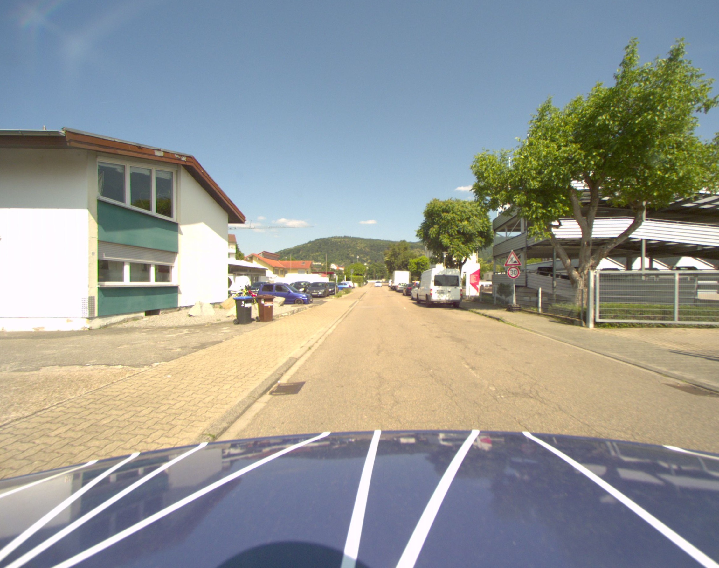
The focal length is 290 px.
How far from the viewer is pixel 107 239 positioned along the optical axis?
9791mm

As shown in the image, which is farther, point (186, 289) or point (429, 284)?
point (429, 284)

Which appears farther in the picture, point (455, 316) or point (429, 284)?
point (429, 284)

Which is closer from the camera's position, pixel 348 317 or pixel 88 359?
pixel 88 359

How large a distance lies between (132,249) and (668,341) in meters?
17.2

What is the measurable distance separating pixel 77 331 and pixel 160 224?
4.71 metres

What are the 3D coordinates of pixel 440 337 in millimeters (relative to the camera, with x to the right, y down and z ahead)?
(2480, 1608, 8548)

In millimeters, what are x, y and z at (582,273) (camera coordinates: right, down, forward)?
(10367, -462, 12681)

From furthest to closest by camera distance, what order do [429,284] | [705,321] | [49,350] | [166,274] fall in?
[429,284] > [166,274] > [705,321] > [49,350]

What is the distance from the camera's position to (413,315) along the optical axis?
14.2m

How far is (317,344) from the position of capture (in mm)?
8040

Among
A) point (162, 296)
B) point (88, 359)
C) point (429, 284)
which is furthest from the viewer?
point (429, 284)

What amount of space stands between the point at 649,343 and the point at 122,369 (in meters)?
12.1

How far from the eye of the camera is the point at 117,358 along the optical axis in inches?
249

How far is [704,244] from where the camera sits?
15686 mm

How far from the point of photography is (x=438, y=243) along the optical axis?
3297cm

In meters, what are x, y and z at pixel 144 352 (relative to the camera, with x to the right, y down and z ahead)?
(-4.70, 1.52, 6.73)

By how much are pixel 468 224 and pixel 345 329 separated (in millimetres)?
26058

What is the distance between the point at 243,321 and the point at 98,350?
3497 millimetres

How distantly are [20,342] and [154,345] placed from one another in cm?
417

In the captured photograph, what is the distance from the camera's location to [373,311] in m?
16.7

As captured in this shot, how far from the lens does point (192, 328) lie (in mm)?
10015

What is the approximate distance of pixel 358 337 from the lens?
8916mm
